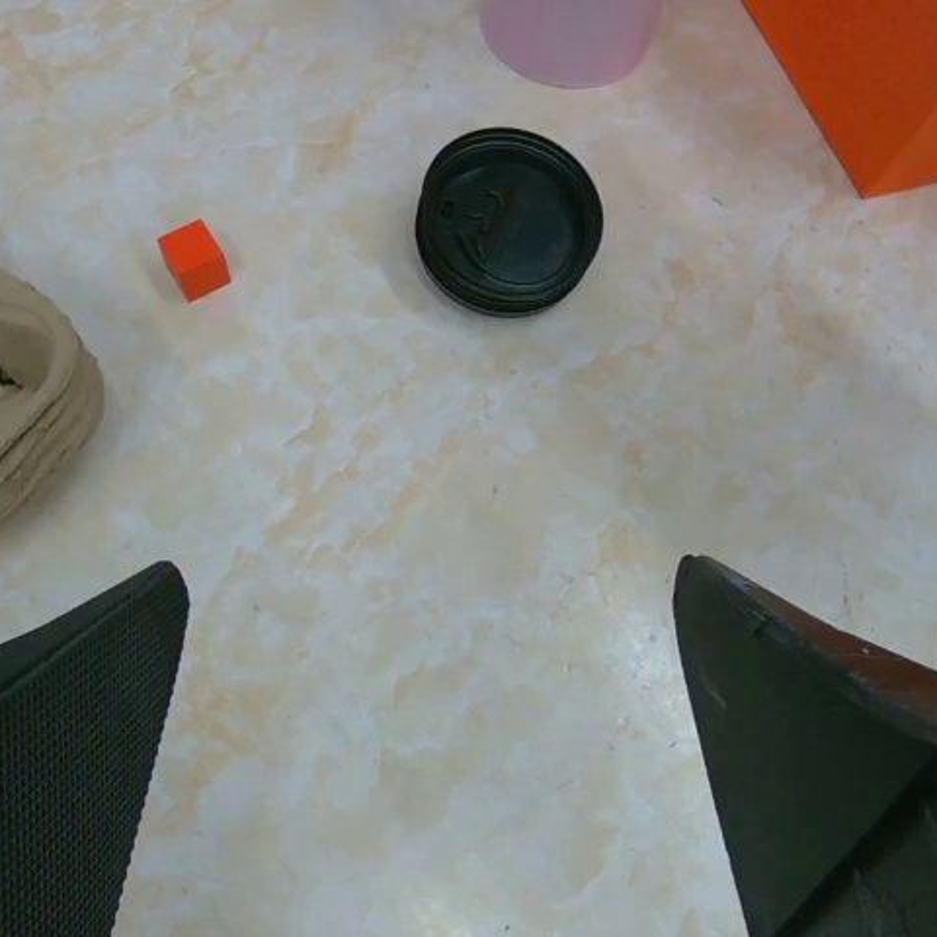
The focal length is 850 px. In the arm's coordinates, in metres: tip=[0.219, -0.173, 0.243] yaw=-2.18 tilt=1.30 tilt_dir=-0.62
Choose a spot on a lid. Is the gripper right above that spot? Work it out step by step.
Lid: at (510, 213)
Where the gripper would land: (402, 740)
Error right in the picture ≈ 0.051 m
Error up in the picture ≈ 0.257 m
Picture right, in the arm's axes = (cos(yaw), sin(yaw)) = (cos(-2.18), sin(-2.18)) = (-0.572, -0.820)
Picture up, in the arm's axes = (-sin(yaw), cos(yaw)) = (0.820, -0.572)
Move = error right · picture right + error up · picture up = 0.051 · (-0.572, -0.820) + 0.257 · (0.820, -0.572) = (0.182, -0.189) m
Target = tip + move = (0.219, -0.173) + (0.182, -0.189) = (0.401, -0.362) m
Length of the move = √(0.182² + (-0.189)²) = 0.262 m
Lined up (within 0.02 m)? 0.262 ≥ 0.02, so no
